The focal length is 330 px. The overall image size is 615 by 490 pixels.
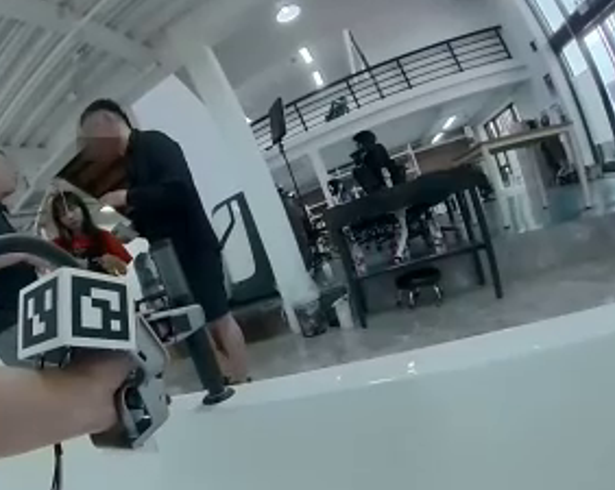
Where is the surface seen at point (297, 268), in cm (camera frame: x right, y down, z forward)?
(-7.6, 19.2, 283.9)

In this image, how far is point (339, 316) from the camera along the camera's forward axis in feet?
8.450

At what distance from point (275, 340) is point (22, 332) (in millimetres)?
2704

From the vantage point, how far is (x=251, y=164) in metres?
2.918

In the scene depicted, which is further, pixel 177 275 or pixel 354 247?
pixel 354 247

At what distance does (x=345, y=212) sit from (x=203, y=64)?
70.60 inches

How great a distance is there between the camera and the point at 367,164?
11.949 feet

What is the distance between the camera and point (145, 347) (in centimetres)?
24.2

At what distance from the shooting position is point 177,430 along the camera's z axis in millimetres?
349

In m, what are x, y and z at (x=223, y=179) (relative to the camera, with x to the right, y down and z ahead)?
(-0.955, -0.811, 4.075)

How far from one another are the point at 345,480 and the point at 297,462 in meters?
0.057

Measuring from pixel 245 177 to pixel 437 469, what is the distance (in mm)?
2804

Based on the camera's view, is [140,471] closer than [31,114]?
Yes

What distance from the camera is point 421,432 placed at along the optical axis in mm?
311

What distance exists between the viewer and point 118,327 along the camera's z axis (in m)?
0.221

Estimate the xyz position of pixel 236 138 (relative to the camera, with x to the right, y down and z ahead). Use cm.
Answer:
(-54.9, -92.3, 291.7)

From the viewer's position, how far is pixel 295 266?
2840mm

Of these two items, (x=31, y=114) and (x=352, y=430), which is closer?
(x=352, y=430)

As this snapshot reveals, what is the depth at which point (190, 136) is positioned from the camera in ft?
13.118

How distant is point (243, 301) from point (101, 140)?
7.494 ft

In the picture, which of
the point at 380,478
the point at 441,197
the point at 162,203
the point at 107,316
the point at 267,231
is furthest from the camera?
the point at 267,231

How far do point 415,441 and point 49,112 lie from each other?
12.874ft

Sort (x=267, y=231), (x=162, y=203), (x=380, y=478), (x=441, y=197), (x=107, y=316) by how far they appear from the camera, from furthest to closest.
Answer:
(x=267, y=231) > (x=441, y=197) > (x=162, y=203) > (x=380, y=478) > (x=107, y=316)
